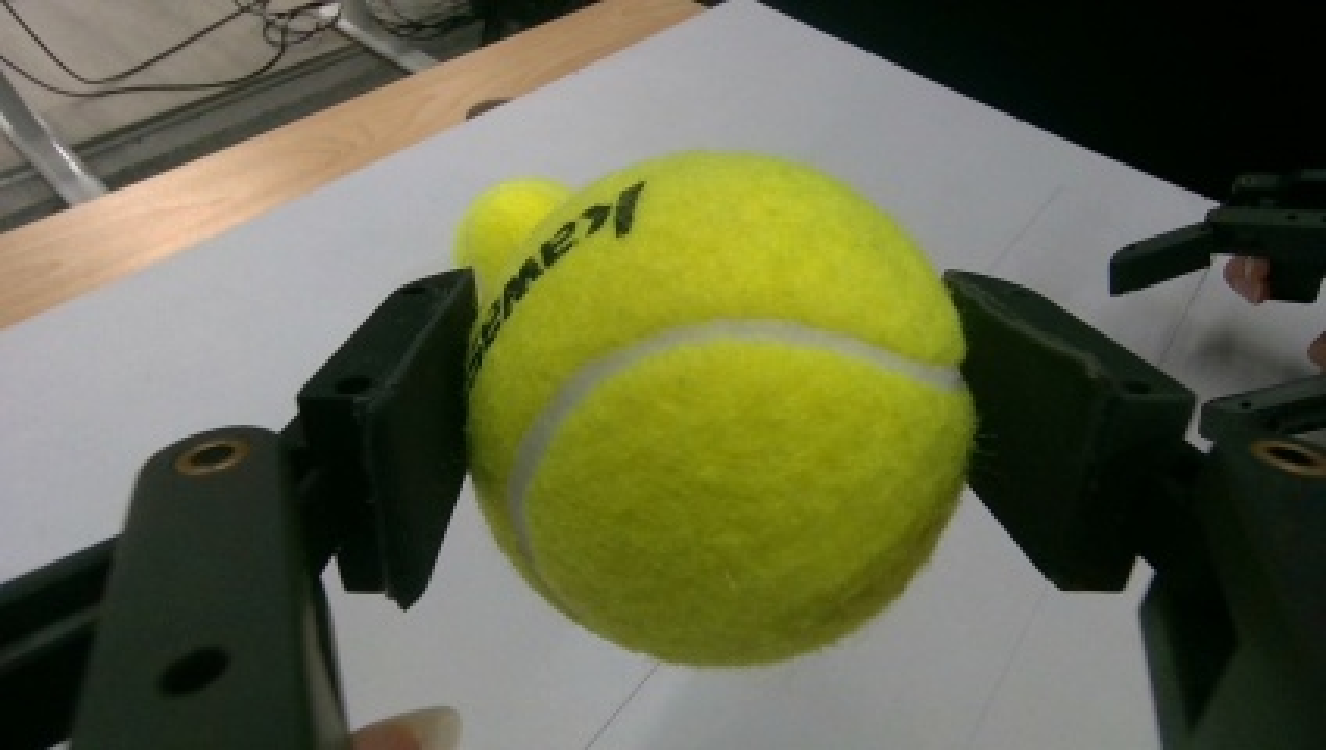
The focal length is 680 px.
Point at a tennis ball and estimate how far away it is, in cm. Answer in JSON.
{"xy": [720, 401], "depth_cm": 7.3}
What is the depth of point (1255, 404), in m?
0.246
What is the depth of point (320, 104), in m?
1.680
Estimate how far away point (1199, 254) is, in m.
0.306
